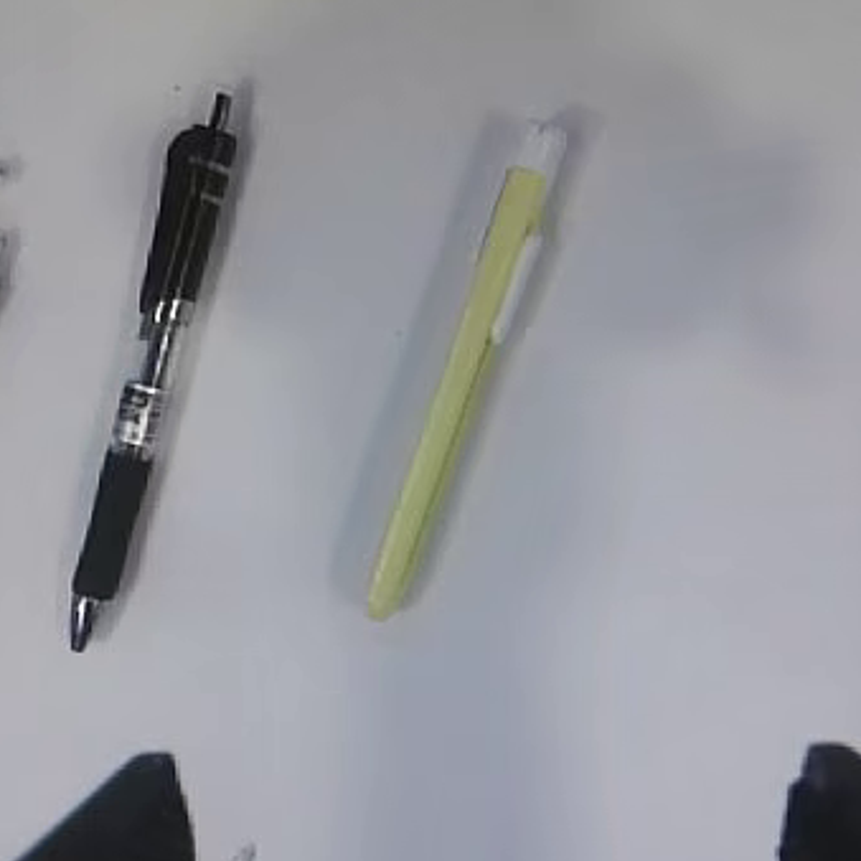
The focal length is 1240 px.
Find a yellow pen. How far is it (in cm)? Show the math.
Pixel: (511, 247)
Edges: (388, 615), (552, 126)
Size in the image = √((552 − 388)² + (615 − 126)²) = 516 px
Physical size ≈ 12.6 cm
Depth = focal length × physical size / size in the image = 1240 × 12.6 / 516 = 30.3 cm
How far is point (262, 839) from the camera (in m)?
0.335
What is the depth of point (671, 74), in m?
0.302
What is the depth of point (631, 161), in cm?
30.5
